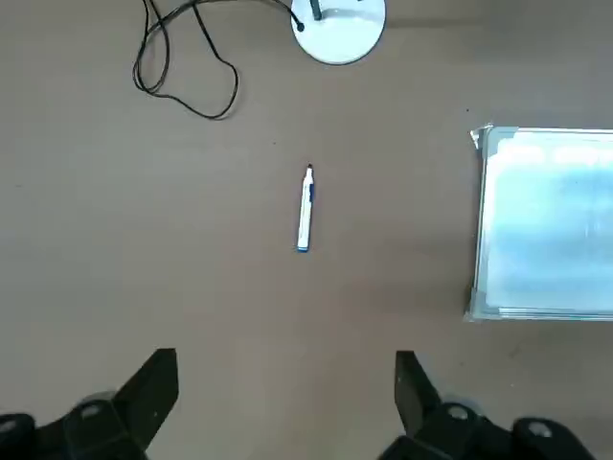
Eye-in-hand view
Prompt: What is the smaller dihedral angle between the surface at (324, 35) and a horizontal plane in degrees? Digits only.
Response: 6

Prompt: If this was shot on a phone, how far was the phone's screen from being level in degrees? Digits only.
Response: 6

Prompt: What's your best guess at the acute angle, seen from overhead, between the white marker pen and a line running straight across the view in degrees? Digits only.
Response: 85

